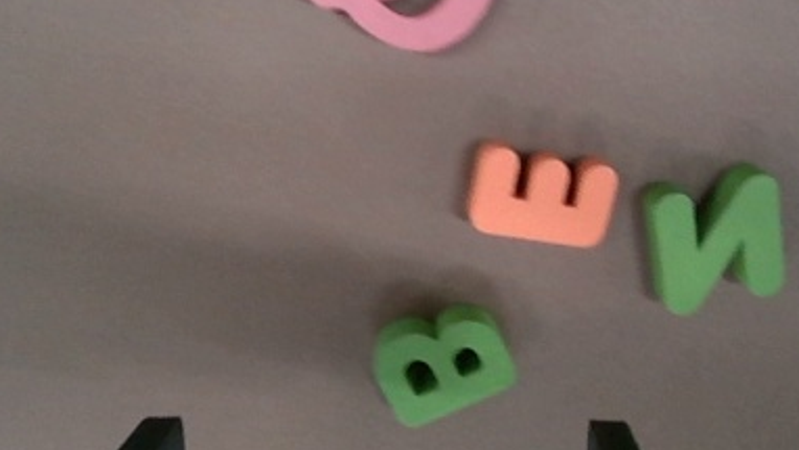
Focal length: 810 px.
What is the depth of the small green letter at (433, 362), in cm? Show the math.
True size ≈ 3.1 cm
Edges: (379, 386), (498, 335)
Size in pixels = √((498 - 379)² + (386 - 335)²) = 129 px
Distance = focal length · true size / size in pixels = 810 · 3.1 / 129 = 19.5 cm
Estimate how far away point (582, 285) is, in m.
0.200
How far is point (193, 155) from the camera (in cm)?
18.2
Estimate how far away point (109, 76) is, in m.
0.175
